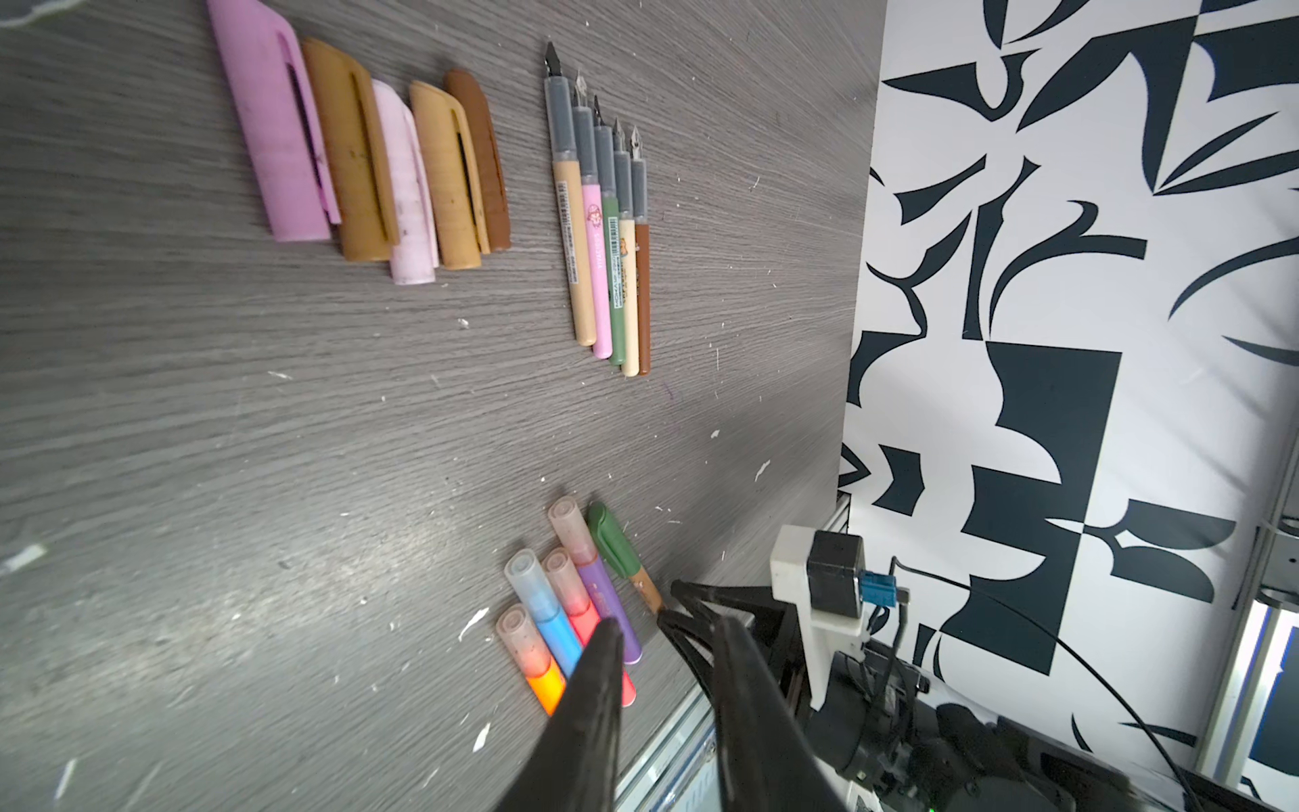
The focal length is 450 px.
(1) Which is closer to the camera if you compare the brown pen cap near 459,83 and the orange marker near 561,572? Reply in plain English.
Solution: The brown pen cap, it seems.
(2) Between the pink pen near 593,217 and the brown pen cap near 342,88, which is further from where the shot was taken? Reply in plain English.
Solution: I think the pink pen.
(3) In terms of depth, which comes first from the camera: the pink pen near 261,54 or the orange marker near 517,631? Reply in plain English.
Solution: The pink pen is nearer.
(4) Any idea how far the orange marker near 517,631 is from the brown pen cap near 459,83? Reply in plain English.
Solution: Best guess: 217 millimeters.
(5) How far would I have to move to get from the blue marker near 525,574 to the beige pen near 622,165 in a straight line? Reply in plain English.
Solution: Somewhere around 195 millimeters.
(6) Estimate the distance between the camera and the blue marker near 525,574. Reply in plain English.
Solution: I'd estimate 216 millimeters.
